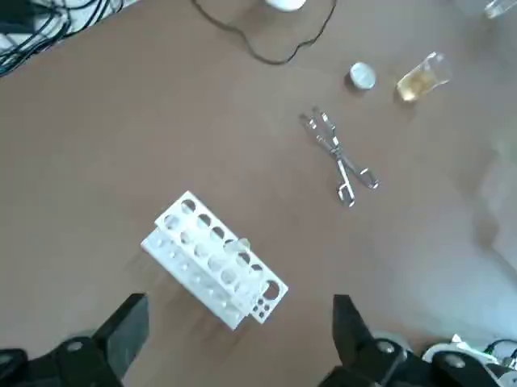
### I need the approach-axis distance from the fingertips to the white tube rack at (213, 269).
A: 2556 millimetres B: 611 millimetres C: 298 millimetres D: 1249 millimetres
C: 298 millimetres

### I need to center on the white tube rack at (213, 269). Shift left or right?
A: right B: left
B: left

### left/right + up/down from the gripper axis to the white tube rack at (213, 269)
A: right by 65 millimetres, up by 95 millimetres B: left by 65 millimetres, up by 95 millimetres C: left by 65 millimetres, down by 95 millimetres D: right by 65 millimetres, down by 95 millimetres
C: left by 65 millimetres, down by 95 millimetres

